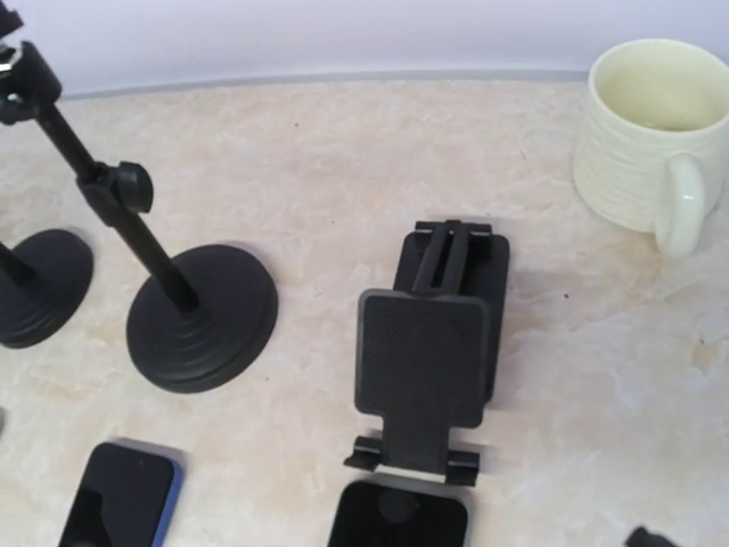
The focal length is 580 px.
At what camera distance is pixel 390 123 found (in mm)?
466

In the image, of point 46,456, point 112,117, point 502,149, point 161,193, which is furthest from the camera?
point 112,117

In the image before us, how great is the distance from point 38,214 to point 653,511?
0.55 meters

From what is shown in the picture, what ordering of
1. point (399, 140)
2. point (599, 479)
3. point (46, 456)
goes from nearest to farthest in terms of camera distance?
point (599, 479)
point (46, 456)
point (399, 140)

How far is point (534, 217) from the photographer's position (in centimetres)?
38.2

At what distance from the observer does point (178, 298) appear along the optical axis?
0.37m

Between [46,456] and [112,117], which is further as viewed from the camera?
[112,117]

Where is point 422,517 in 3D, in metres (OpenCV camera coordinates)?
(0.033, 0.126, 0.286)

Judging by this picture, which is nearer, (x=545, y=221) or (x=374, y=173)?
(x=545, y=221)

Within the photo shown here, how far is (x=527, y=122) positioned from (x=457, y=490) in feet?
0.92

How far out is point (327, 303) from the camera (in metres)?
0.38

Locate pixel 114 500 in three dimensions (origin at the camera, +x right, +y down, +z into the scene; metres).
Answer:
(-0.150, 0.139, 0.327)

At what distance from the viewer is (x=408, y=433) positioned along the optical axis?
11.71 inches

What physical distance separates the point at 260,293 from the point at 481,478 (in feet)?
0.60

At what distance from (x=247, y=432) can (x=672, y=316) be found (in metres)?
0.27

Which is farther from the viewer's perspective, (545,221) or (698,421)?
(545,221)

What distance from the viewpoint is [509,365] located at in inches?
12.97

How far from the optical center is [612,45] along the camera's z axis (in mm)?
445

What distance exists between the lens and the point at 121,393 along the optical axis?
0.38m

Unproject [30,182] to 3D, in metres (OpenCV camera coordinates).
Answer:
(-0.342, -0.095, 0.552)

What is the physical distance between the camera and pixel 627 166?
1.047 feet

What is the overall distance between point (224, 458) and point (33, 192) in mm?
375

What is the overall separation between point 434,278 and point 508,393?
0.08 meters
